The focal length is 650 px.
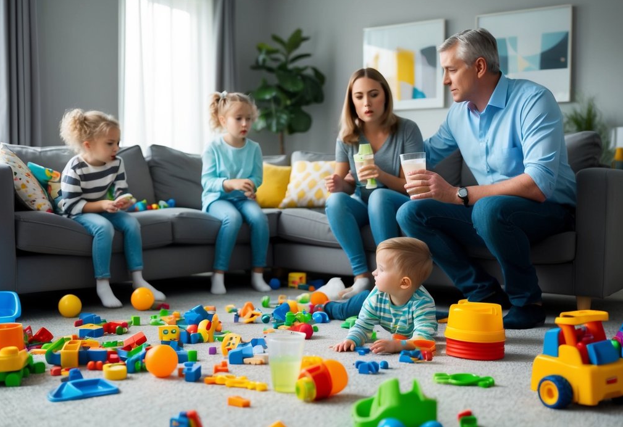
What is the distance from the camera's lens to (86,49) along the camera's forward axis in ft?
15.9

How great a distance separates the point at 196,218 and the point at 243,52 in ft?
11.1

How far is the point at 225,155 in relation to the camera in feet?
12.1

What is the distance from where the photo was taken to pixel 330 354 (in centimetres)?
205

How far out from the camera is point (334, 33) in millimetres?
6275

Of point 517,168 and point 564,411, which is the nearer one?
point 564,411

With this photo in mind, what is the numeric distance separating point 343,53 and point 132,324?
4.28 m

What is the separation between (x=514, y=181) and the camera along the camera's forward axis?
2.42 metres

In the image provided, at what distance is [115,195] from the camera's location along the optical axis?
3271 millimetres

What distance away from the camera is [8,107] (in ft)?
13.6

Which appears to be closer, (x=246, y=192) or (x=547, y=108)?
(x=547, y=108)

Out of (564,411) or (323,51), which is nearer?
(564,411)

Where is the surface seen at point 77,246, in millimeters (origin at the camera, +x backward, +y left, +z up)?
(-2948, 1064, -150)

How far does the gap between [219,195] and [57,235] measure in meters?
1.03

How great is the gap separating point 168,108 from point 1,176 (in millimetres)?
3003

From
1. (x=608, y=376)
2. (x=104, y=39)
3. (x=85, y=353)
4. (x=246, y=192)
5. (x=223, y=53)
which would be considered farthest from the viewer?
(x=223, y=53)

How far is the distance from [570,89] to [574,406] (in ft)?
13.6

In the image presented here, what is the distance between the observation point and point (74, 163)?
123 inches

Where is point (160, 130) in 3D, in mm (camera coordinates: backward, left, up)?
(-5538, 1287, 710)

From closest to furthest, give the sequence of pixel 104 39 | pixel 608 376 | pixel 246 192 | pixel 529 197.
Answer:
pixel 608 376 < pixel 529 197 < pixel 246 192 < pixel 104 39

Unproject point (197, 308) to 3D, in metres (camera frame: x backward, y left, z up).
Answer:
(-2.54, 0.44, -0.37)

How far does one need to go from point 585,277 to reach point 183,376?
171cm

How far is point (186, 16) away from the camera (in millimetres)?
5726
